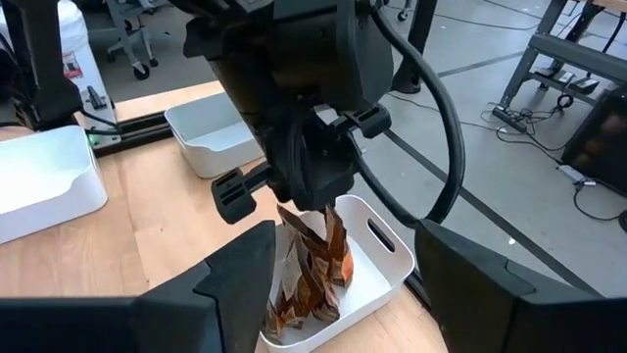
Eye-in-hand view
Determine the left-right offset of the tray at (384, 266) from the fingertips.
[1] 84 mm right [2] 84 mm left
[1]
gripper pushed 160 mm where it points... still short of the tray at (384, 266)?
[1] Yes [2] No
[1]
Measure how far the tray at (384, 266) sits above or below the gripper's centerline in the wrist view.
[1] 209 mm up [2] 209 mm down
[2]
